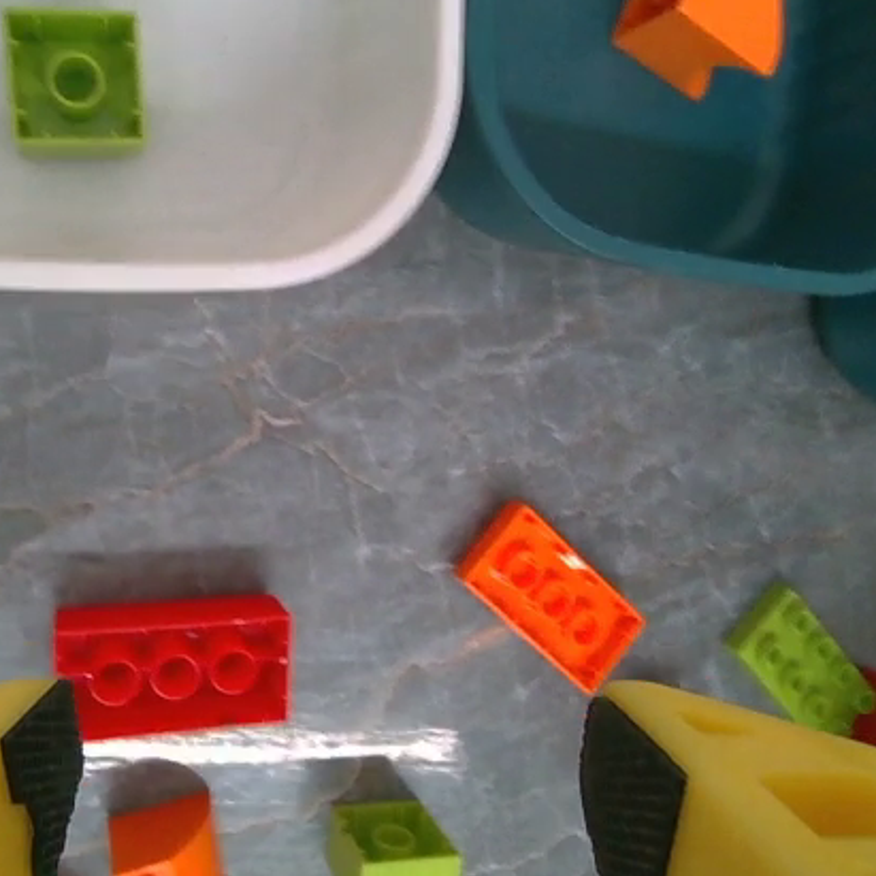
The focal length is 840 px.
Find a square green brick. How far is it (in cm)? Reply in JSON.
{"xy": [395, 864], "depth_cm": 24.1}
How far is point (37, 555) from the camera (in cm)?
23.4
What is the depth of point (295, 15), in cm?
23.7
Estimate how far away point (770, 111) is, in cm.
28.8
